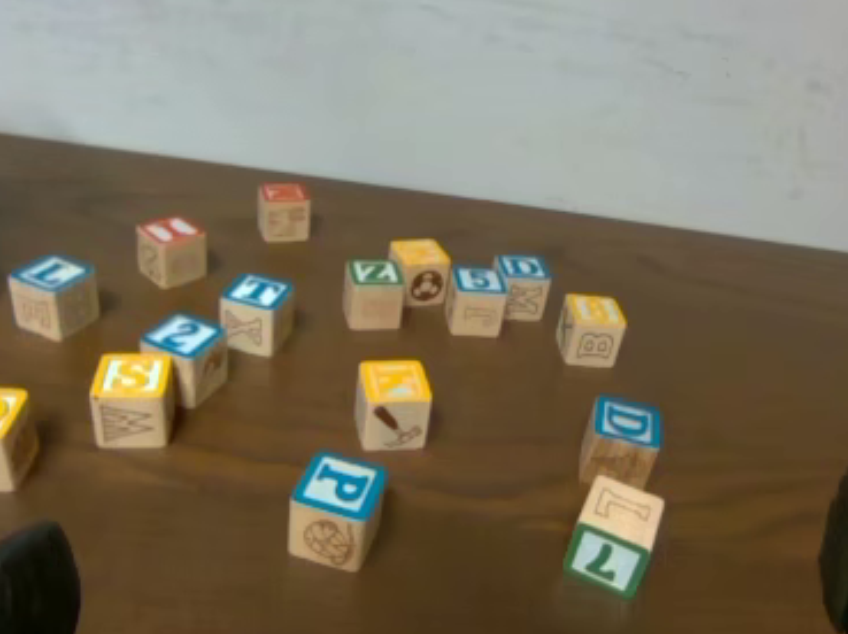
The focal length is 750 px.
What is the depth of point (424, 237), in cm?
54.5
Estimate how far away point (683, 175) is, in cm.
60.6
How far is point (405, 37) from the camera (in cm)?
55.2
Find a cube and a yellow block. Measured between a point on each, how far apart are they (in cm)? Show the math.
Cube: at (343, 483), depth ≈ 28.7 cm
Yellow block: at (394, 377), depth ≈ 34.4 cm
Gap across the image ≈ 3.9 cm
Depth gap = 34.4 - 28.7 = 5.7 cm
Straight-line distance = sqrt(gap across the image^2 + depth gap^2) = sqrt(3.9^2 + 5.7^2) = 6.9 cm
